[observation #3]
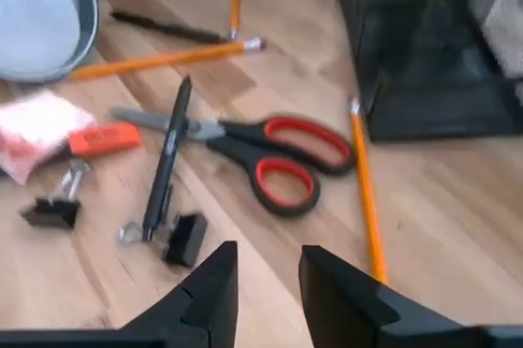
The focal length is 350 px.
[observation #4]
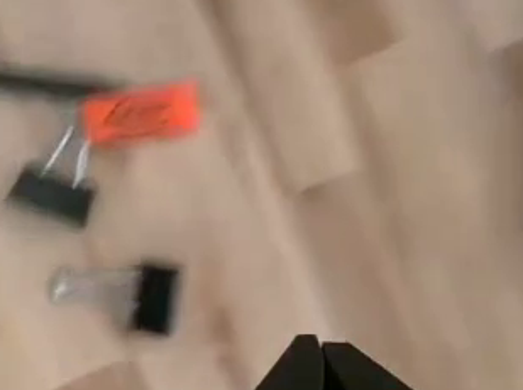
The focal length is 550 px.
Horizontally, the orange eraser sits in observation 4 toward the left.
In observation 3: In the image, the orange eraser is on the left.
